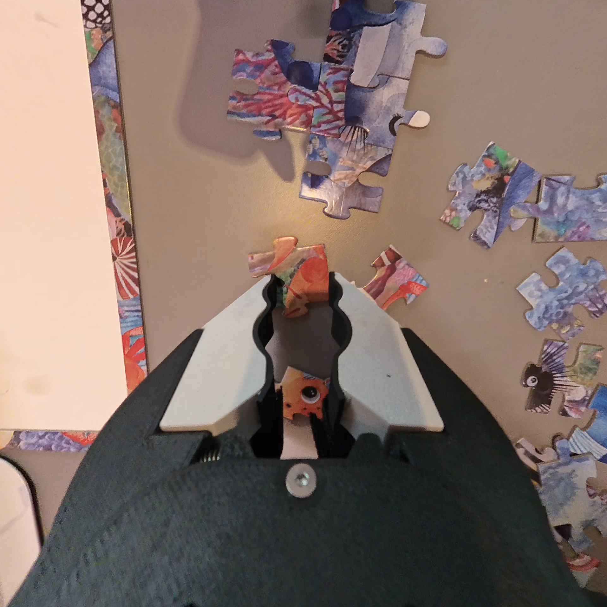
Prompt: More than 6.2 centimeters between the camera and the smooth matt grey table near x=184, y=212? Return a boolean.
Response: True

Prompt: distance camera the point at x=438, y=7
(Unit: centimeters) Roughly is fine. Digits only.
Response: 13

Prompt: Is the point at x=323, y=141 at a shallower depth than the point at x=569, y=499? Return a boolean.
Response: True

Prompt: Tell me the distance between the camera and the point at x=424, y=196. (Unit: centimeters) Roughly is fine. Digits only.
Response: 15

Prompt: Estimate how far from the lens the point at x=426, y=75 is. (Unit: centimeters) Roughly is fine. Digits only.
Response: 14

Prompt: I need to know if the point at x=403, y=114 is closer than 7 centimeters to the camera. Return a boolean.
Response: False

